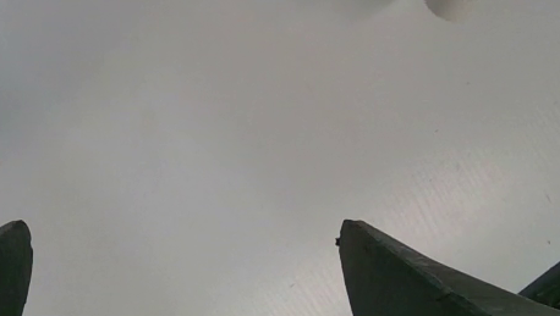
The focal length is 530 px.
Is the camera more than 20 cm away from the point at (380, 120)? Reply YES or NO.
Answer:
YES
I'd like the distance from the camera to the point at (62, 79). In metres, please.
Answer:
~0.289 m
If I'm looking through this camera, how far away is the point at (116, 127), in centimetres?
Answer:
~29.8 cm
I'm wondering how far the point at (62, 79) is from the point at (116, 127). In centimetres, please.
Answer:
~4.1 cm
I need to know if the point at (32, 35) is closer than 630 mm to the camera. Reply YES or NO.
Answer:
YES
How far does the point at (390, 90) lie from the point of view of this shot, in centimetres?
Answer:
~34.7 cm
